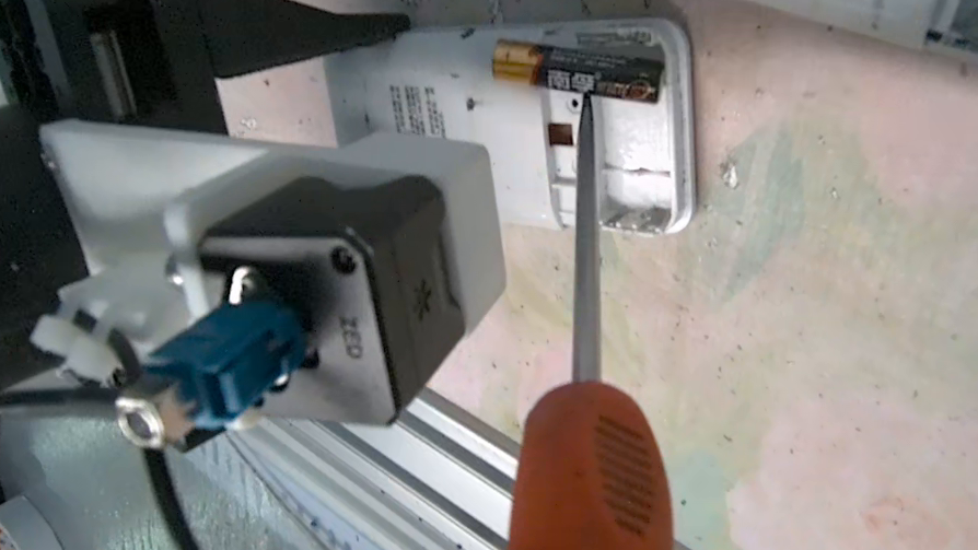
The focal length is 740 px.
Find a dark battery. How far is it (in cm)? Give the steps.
Pixel: (542, 66)
Edge pixels: (492, 60), (660, 81)
Apparent span = √((660 - 492)² + (81 - 60)²) = 169 px
Real span ≈ 4.8 cm
Distance from the camera = focal length · real span / apparent span = 740 · 4.8 / 169 = 21.0 cm
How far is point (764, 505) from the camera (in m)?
0.219
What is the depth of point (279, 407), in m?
0.118
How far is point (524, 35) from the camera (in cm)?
20.7
